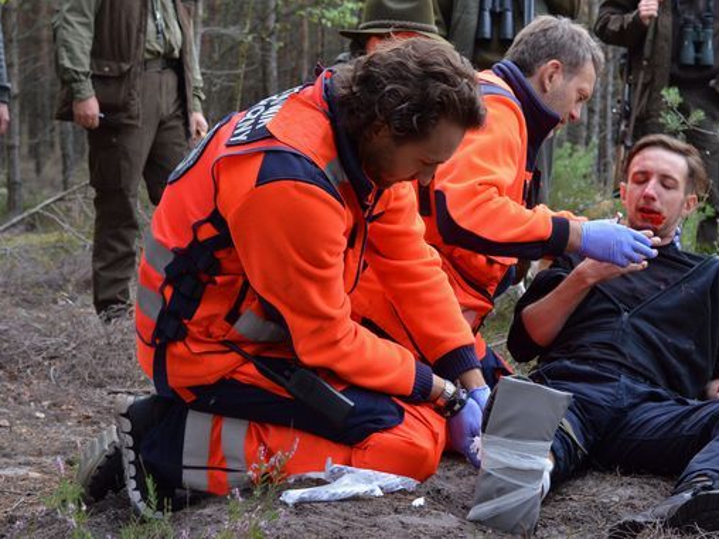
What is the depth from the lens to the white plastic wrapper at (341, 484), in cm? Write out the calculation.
Edge pixels: (280, 495), (418, 482)
Real size across the view ≈ 39.7 cm
Apparent size = √((418 − 280)² + (495 − 482)²) = 139 px
Focal length ≈ 1110 px
Distance = focal length × real size / apparent size = 1110 × 39.7 / 139 = 317.0 cm
